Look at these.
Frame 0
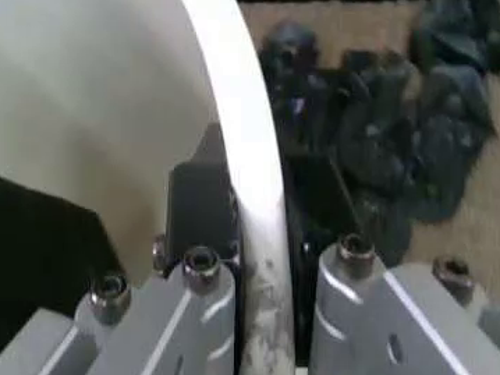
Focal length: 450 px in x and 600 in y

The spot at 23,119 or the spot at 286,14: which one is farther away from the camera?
spot at 286,14
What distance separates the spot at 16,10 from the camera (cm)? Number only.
17.0
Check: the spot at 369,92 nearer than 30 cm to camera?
no
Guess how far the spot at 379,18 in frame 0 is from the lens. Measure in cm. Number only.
46.1
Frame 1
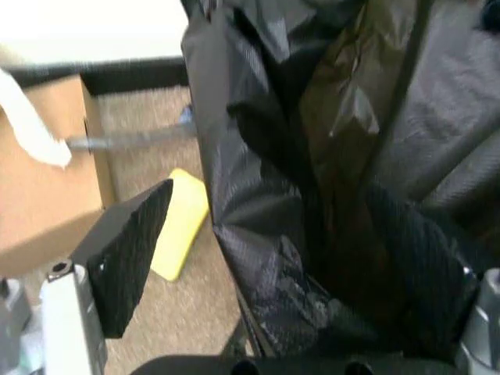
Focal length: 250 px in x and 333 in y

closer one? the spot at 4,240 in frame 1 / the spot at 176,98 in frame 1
spot at 4,240 in frame 1
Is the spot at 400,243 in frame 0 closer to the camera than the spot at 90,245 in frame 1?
no
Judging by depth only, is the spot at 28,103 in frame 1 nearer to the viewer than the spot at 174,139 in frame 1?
yes
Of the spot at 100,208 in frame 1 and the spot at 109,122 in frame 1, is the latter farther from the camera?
yes
